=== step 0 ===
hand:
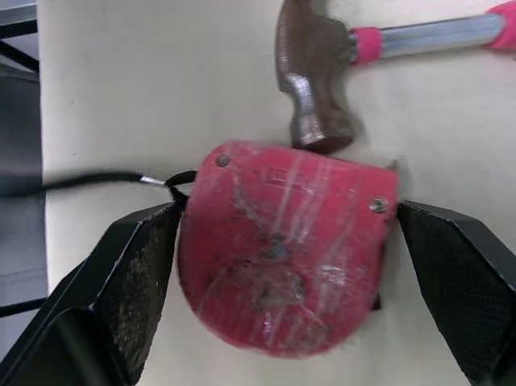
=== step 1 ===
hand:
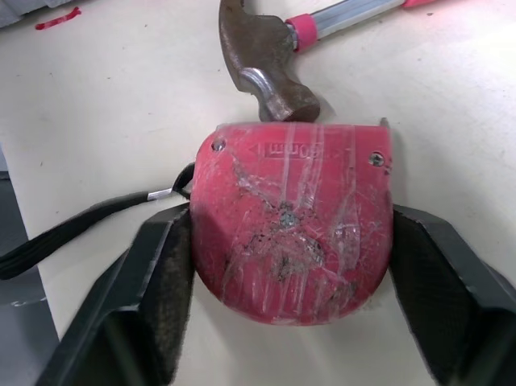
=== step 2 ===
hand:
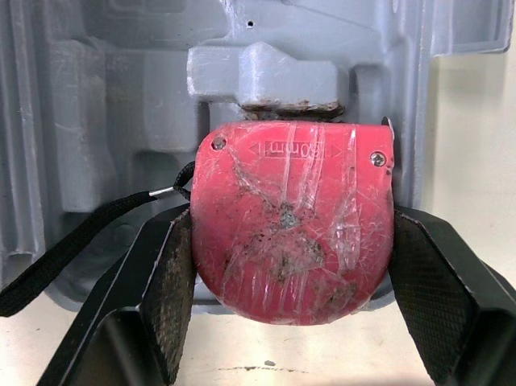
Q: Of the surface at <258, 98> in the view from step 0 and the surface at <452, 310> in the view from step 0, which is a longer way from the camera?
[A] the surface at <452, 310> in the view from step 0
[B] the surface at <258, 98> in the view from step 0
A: B
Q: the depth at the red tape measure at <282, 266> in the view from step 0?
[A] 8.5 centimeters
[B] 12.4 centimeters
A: A
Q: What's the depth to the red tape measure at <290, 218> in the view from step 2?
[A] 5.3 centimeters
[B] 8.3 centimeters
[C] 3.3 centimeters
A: B
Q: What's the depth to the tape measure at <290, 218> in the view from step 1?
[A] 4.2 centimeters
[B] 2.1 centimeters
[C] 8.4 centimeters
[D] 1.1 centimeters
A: C
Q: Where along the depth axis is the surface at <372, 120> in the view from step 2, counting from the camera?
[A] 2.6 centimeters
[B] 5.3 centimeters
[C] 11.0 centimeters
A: C
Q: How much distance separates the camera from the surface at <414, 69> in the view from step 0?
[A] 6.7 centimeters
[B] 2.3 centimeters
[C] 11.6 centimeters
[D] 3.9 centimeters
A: C
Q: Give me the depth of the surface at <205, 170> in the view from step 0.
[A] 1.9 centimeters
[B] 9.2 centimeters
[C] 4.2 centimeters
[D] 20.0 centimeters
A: B
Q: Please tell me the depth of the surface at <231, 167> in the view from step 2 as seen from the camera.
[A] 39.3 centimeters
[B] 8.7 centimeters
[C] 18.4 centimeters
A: B
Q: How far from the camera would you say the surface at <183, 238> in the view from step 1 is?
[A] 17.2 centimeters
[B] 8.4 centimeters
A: B
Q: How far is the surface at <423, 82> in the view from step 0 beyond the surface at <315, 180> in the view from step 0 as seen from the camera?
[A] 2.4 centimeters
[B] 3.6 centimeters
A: A
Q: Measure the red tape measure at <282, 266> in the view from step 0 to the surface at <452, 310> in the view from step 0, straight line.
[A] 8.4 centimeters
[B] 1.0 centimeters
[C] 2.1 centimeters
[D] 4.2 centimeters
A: D
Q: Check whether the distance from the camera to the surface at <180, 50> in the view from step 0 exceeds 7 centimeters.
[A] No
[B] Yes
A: B
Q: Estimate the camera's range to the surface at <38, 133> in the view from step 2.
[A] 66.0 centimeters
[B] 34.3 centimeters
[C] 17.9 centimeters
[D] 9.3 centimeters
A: D
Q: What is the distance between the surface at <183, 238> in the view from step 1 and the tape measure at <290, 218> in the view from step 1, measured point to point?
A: 2.9 centimeters.
